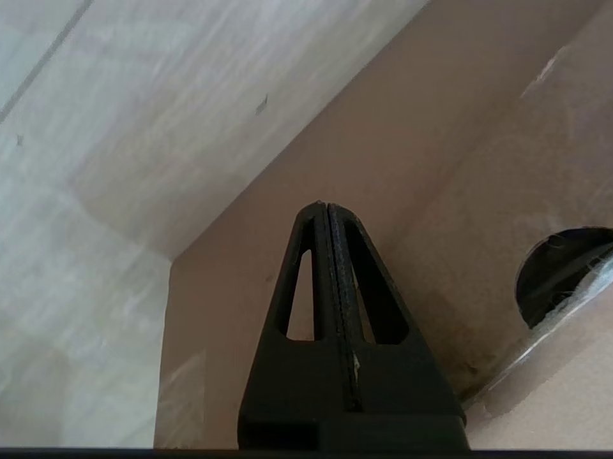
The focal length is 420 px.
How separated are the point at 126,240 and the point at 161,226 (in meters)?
0.022

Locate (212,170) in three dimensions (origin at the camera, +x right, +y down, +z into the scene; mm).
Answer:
(-51, -31, 216)

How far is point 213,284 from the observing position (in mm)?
199

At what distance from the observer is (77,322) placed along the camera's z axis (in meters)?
0.255

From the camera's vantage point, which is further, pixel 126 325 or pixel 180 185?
pixel 126 325

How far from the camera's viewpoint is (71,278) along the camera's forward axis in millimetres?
235

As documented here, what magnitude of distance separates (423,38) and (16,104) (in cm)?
18.0

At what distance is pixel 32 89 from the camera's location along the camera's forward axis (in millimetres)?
174

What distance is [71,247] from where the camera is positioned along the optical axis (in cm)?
22.4

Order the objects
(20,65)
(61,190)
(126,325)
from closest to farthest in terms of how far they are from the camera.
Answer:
(20,65) → (61,190) → (126,325)

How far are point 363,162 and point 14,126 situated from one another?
0.157 m

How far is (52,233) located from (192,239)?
0.244ft

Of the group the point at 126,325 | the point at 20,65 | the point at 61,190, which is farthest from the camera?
the point at 126,325

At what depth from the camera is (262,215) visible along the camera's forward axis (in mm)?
201

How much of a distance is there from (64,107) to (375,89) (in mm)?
141

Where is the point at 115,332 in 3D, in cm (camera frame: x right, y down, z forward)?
(-12.8, 6.9, 26.8)

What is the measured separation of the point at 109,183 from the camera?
207 millimetres

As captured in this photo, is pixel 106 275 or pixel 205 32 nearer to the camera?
pixel 205 32

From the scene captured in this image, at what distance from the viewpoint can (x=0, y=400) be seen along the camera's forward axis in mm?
281

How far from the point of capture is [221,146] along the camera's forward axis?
0.687ft

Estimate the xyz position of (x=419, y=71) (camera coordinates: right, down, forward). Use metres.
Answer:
(0.045, -0.064, 0.170)

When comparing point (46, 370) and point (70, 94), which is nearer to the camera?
point (70, 94)

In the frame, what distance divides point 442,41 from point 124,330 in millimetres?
249
